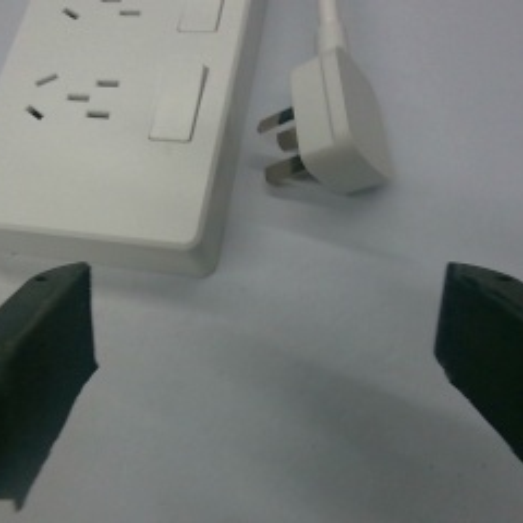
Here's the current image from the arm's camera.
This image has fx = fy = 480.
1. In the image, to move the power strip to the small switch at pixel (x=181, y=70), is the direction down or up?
up
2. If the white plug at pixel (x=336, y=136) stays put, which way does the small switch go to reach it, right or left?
right
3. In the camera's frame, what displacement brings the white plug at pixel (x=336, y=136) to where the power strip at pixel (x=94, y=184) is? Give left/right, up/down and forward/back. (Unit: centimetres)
left by 7.2 cm, down by 1.1 cm and forward by 1.7 cm
